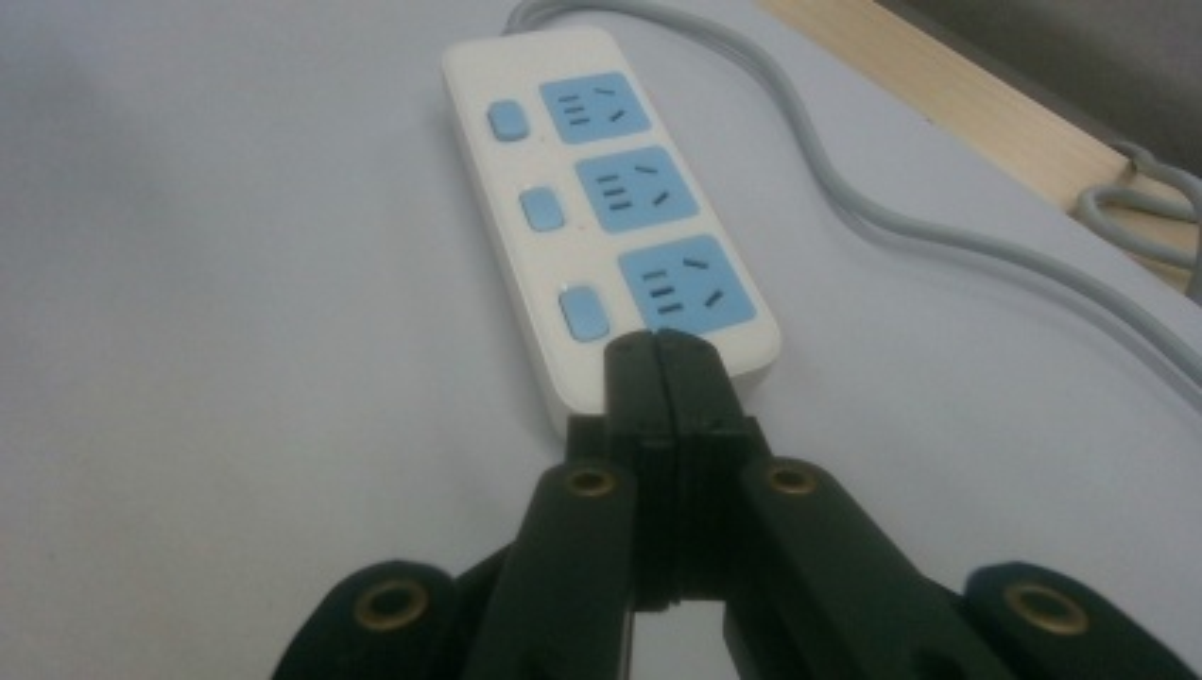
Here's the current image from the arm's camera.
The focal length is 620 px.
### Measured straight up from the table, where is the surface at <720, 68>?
0.0 cm

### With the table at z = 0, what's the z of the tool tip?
8.4 cm

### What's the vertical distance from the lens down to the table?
18.4 cm

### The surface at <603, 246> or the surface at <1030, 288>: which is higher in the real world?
the surface at <603, 246>

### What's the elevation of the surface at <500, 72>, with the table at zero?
2.8 cm

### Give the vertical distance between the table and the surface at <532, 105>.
2.9 cm

